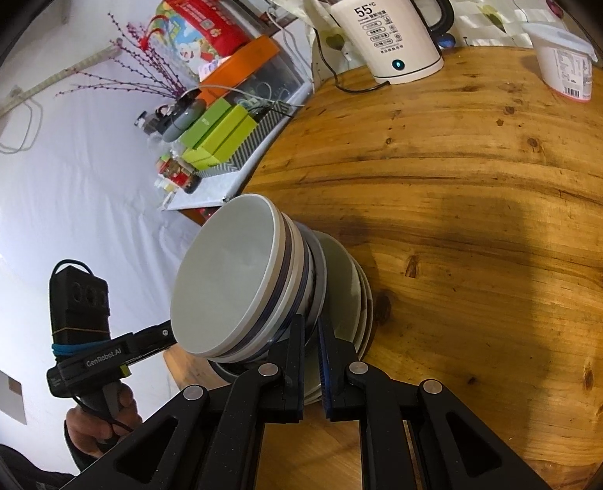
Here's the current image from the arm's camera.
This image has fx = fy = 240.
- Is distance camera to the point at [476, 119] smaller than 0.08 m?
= no
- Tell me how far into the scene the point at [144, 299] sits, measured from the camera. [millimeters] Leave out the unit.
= 991
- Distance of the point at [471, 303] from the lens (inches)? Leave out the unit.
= 5.0
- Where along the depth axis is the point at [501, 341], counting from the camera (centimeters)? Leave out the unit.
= 10.1
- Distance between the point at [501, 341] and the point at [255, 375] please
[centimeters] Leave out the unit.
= 14.4
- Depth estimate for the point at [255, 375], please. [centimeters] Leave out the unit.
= 7.2
